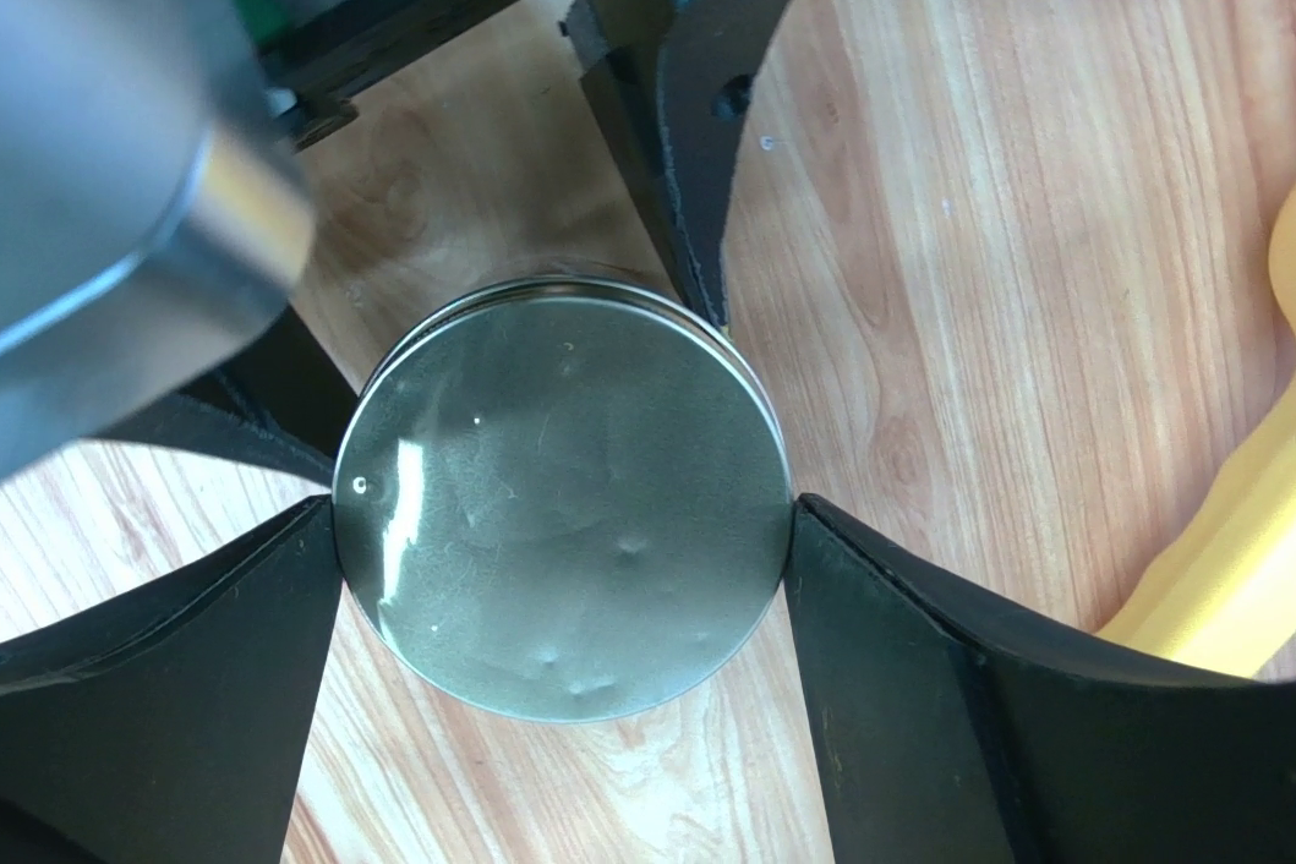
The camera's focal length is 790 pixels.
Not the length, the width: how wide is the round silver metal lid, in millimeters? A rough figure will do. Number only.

79

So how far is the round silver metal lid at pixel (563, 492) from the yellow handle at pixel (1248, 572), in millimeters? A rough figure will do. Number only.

153

